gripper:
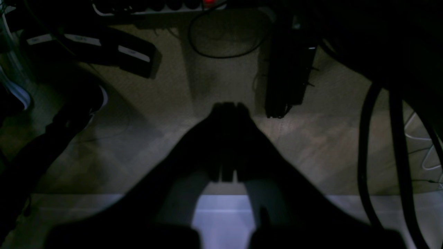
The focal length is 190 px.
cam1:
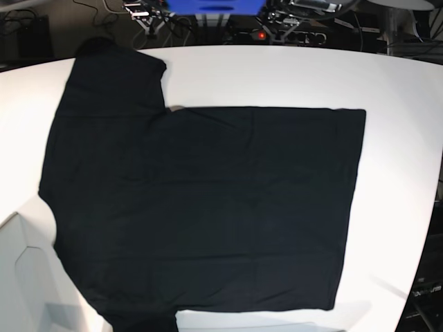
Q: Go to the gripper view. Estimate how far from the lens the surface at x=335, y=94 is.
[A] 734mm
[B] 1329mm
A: A
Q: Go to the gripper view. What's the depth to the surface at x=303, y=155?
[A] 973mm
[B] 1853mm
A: A
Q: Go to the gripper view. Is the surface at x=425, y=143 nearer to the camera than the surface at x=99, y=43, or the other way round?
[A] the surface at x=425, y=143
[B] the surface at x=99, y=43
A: B
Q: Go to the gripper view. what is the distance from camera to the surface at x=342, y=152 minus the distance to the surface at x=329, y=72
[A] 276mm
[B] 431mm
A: A
